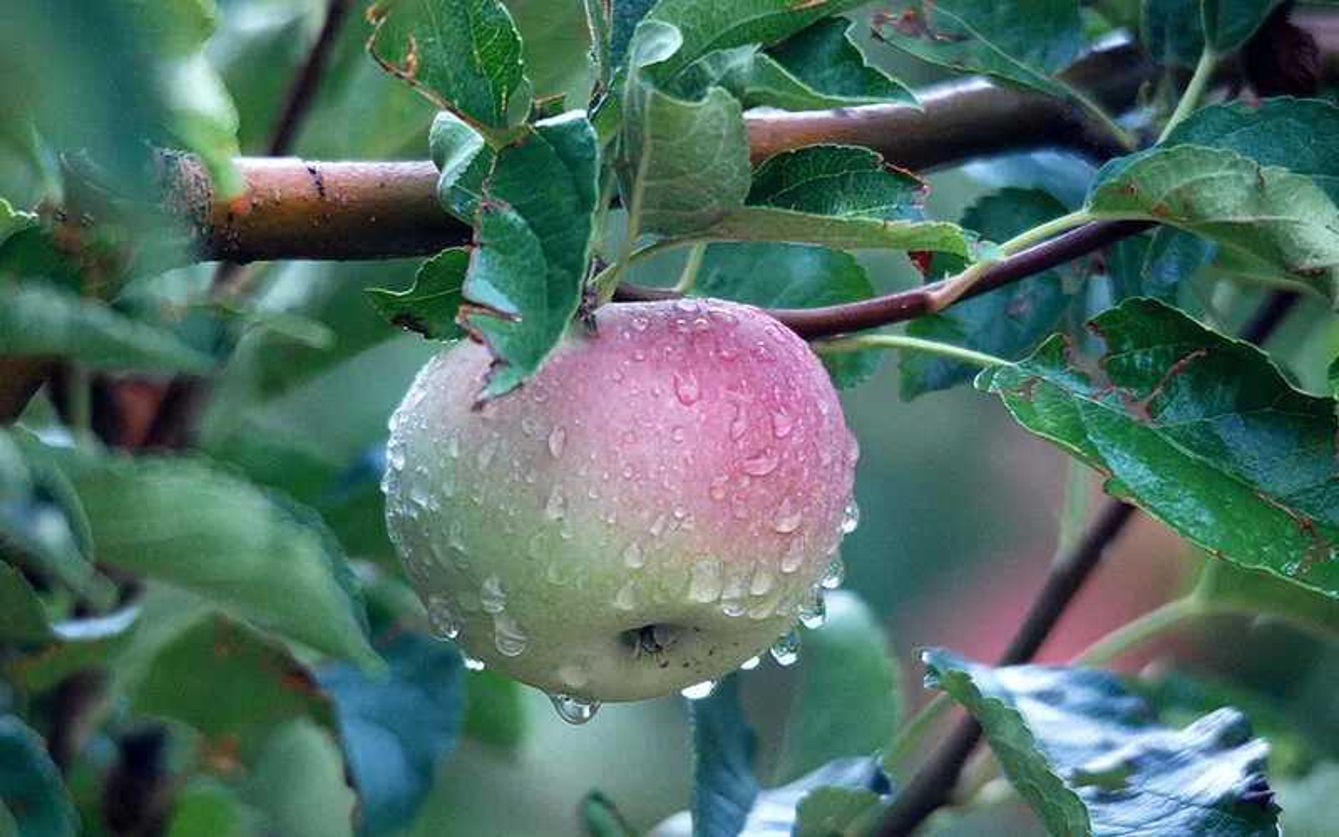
How far off is the leaf stem at (908, 347) from whoever took this picture?
A) 38.8 cm B) 25.8 cm C) 87.8 cm D) 58.4 cm
Answer: A
What depth does the camera see the apple at?
A) 84.6 cm B) 133.9 cm C) 33.8 cm D) 53.5 cm
Answer: C
Estimate depth: the green leaf at (225, 546).
A) 20.6 cm B) 33.8 cm C) 7.6 cm D) 12.5 cm
Answer: B
Give me the depth of the surface at (0, 61).
A) 31.1 cm B) 21.6 cm
Answer: B
What's the camera's distance to the leaf with holes at (533, 246)?
A) 65.0 cm B) 132.7 cm C) 31.8 cm
Answer: C
What distance separates the apple at (625, 501) from the leaf stem at (908, 347)?
A) 1.9 cm B) 7.5 cm C) 2.9 cm D) 4.7 cm
Answer: B
Need depth of the surface at (139, 511) from the camera.
A) 22.7 cm B) 34.1 cm
Answer: B
Depth estimate for the surface at (1154, 99), please.
A) 47.2 cm B) 22.5 cm
Answer: A
